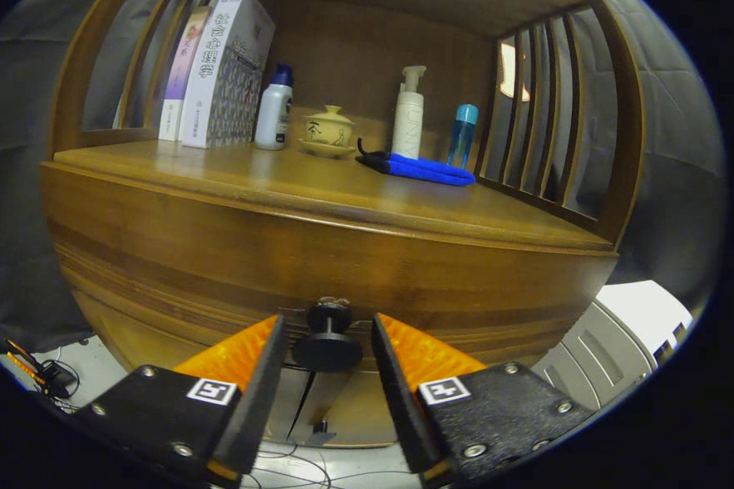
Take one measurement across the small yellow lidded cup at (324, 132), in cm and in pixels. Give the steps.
Physical size ≈ 6.6 cm
Endpoints: (304, 132), (352, 132)
Size in the image = 352 - 304 = 48 px
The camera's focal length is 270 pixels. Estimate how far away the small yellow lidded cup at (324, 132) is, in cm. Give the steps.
Distance from the camera = focal length · physical size / size in the image = 270 · 6.6 / 48 = 37.1 cm
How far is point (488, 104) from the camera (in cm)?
43.4
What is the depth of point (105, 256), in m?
0.16
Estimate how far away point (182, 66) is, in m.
0.28
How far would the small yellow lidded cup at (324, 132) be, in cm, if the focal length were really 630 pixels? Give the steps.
Distance from the camera = focal length · physical size / size in the image = 630 · 6.6 / 48 = 86.6 cm
